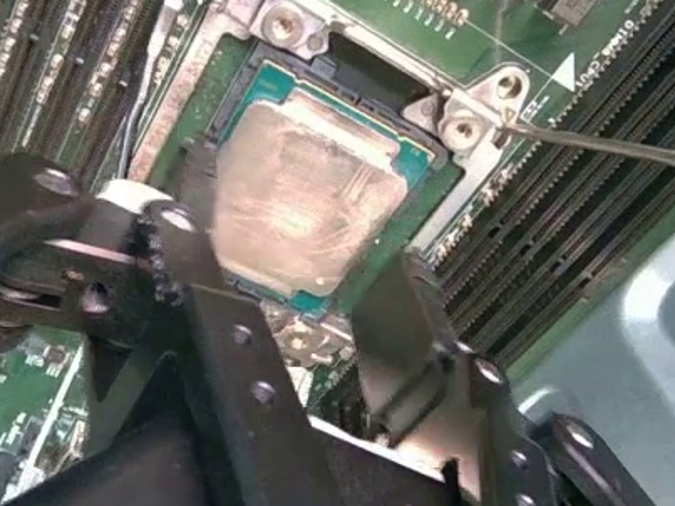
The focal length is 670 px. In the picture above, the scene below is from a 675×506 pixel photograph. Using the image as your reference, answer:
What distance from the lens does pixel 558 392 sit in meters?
0.191

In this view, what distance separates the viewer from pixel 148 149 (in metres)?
0.152

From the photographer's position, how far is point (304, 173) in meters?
0.152

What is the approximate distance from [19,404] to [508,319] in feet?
0.483

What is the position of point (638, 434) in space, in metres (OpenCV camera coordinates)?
(0.071, 0.043, 0.165)

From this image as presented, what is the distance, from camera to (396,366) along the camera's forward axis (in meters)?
0.130

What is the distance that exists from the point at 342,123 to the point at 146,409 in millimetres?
82

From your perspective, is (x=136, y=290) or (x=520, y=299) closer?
(x=136, y=290)

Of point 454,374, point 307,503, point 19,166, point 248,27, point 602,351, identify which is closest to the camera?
point 307,503

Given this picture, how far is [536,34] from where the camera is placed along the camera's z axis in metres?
0.149

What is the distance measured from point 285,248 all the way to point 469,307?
5.6cm

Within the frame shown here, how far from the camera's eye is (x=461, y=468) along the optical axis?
0.094 m

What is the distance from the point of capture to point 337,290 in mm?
177

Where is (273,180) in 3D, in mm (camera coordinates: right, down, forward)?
(-15, -17, 153)

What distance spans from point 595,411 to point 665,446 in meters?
0.021

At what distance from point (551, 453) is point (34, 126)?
0.411 feet

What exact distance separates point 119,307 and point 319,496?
0.160ft

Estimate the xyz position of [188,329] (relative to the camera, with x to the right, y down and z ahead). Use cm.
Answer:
(-1.9, 1.0, 8.4)

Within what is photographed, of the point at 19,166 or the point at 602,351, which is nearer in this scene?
the point at 19,166

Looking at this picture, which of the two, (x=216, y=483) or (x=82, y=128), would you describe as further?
(x=82, y=128)

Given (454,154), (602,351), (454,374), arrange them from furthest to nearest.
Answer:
(602,351), (454,154), (454,374)

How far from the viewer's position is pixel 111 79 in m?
0.142

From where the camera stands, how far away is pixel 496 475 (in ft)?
0.295
